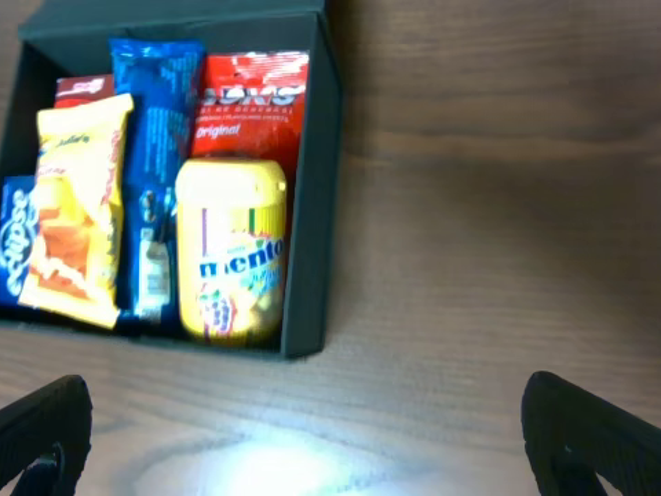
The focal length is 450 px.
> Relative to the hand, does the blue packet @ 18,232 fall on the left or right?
left
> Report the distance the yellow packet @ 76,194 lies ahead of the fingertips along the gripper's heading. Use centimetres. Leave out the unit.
15.1
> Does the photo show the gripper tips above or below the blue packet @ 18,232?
below
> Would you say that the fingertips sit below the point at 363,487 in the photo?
no
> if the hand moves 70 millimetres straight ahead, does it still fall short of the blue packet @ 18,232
yes
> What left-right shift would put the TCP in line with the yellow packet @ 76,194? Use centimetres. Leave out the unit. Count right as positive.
-11.8
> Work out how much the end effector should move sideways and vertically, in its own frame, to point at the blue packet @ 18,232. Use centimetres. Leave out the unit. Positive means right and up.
(-16.4, -2.8)
